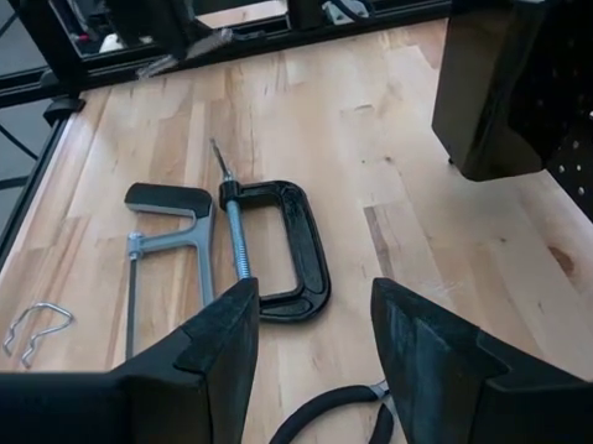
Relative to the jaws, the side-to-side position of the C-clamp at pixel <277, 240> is 0.5 in left.
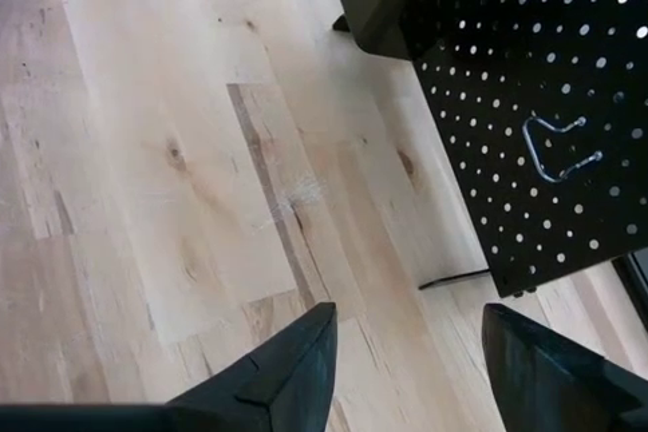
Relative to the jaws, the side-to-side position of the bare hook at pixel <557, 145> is 4.5 in right.
